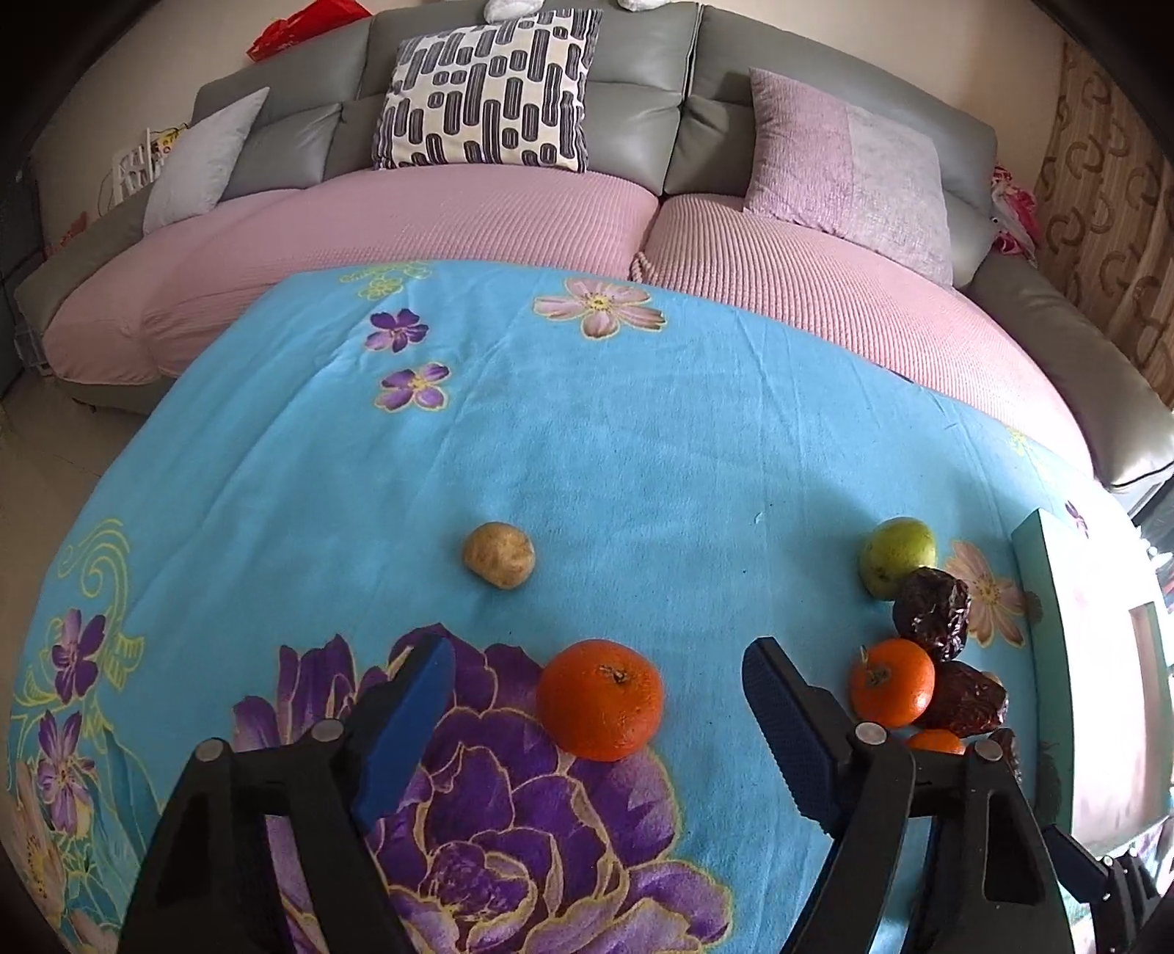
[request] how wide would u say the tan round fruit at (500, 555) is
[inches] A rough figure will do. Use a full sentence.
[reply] The width of the tan round fruit at (500, 555) is 1in.
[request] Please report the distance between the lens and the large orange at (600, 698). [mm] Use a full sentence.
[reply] The large orange at (600, 698) appears at a camera distance of 119mm.
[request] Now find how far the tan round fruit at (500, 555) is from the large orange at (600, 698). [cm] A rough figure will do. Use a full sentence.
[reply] A string stretched from the large orange at (600, 698) to the tan round fruit at (500, 555) would measure 6cm.
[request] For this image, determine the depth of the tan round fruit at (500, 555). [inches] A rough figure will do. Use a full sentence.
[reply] In this image, the depth of the tan round fruit at (500, 555) is roughly 6in.
